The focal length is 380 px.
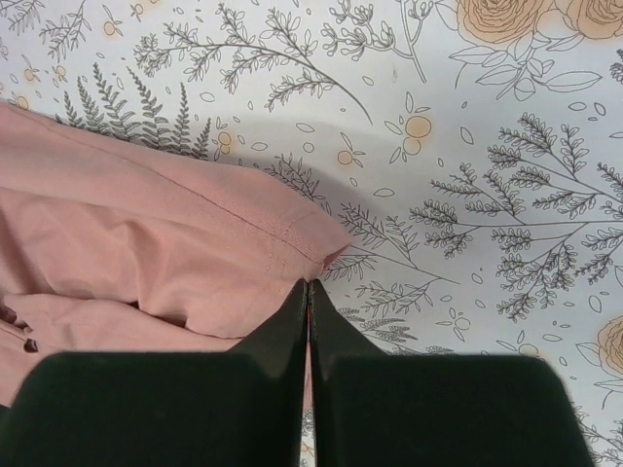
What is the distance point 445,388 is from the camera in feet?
0.105

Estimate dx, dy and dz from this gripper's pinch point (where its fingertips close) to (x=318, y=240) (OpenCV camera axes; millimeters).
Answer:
(5, -18, 27)

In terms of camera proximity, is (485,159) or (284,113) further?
(284,113)

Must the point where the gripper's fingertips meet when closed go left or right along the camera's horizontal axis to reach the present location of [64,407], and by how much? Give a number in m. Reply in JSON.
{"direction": "left", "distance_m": 0.019}

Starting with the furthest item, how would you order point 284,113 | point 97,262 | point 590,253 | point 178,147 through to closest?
point 97,262 > point 178,147 > point 284,113 > point 590,253

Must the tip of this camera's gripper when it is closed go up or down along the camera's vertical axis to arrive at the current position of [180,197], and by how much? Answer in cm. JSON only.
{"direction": "up", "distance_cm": 4.1}

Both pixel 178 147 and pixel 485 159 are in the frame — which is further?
pixel 178 147

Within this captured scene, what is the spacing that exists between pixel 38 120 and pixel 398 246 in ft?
0.914

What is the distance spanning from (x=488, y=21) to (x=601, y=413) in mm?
212

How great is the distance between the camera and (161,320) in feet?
0.893

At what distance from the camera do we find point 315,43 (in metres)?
0.202

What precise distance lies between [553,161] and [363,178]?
0.303ft

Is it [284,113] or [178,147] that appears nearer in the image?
[284,113]

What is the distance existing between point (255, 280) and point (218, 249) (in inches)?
1.11

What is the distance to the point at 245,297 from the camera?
0.227m

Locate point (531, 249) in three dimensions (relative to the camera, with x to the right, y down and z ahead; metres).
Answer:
(0.112, 0.006, 0.194)

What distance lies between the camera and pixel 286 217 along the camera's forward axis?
182 mm

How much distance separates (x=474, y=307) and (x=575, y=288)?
50 mm

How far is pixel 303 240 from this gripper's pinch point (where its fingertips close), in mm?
32

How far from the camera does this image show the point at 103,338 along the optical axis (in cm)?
30.2

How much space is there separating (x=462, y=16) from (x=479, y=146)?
0.198 ft

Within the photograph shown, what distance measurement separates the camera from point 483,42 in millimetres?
175

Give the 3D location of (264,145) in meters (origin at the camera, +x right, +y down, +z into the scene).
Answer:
(-0.029, -0.056, 0.230)

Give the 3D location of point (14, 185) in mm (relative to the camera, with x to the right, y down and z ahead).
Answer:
(-210, -37, 267)

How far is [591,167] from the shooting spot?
0.573 feet

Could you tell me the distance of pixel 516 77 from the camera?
0.175 metres

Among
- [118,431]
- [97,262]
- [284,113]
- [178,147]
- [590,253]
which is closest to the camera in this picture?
[118,431]
